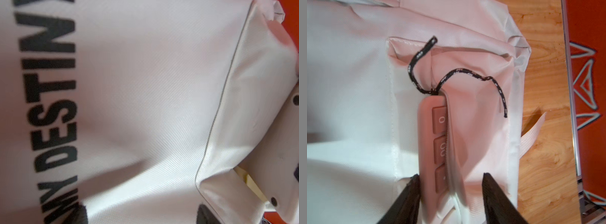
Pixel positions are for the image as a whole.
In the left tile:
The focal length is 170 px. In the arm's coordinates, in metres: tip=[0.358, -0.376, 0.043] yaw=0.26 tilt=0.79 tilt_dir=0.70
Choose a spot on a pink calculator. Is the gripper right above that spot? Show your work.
Pink calculator: at (292, 149)
Where the gripper would land: (121, 202)
Error right in the image ~ 0.145 m
Error up in the image ~ 0.012 m
Image right, in the arm's axes = (cos(yaw), sin(yaw)) = (cos(0.26), sin(0.26)) = (0.966, 0.257)
Image up, in the arm's axes = (-sin(yaw), cos(yaw)) = (-0.257, 0.966)
Move = error right * image right + error up * image up = 0.145 * (0.966, 0.257) + 0.012 * (-0.257, 0.966) = (0.137, 0.049) m
Target = tip + move = (0.358, -0.376) + (0.137, 0.049) = (0.495, -0.327) m
Length of the move = sqrt(0.137**2 + 0.049**2) = 0.145 m
Lined up (within 0.02 m)? 0.145 >= 0.02, so no
